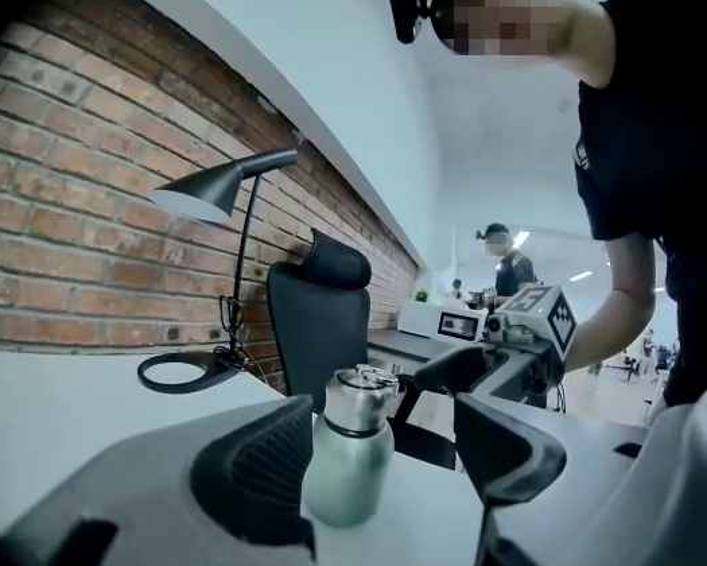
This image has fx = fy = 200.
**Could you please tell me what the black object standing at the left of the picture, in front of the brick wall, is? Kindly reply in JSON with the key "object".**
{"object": "desk lamp"}

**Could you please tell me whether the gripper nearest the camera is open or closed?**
The gripper is open.

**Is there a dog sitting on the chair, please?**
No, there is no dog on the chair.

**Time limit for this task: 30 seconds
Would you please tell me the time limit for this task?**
30 seconds

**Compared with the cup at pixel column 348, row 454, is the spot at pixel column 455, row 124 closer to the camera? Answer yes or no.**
No

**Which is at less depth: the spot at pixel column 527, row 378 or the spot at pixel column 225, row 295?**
The spot at pixel column 527, row 378, it seems.

